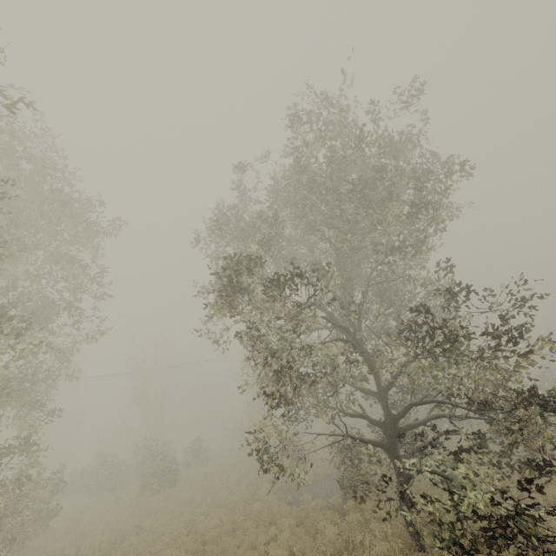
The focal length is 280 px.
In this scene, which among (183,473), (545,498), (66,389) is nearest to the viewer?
(545,498)

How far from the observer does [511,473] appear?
884 cm

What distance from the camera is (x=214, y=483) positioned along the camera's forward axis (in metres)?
20.5

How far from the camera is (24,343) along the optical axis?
12094 millimetres

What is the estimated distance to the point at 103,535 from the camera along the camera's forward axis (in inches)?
533

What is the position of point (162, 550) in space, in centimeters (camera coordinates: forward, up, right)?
(1228, -1203, -512)

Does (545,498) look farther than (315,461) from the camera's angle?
No

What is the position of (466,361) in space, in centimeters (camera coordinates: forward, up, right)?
(688, -207, 467)

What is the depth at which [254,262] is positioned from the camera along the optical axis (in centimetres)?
813

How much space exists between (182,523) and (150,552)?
6.31 feet

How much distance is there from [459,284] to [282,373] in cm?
518

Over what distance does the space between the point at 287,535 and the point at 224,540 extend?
2.45m

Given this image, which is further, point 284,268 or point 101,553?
point 101,553

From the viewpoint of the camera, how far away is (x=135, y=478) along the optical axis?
88.1 feet

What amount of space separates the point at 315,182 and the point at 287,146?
5.09 feet

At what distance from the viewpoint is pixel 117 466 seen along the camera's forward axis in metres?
25.0

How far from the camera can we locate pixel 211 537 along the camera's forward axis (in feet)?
38.5

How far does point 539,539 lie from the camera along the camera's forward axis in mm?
4812

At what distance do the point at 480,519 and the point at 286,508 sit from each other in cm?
1032

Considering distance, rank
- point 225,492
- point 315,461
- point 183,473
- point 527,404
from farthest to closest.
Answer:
point 183,473
point 315,461
point 225,492
point 527,404

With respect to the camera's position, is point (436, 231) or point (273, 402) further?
point (436, 231)

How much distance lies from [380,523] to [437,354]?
311 inches

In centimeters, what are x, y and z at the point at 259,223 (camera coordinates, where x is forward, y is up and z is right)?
(1288, 251, -87)
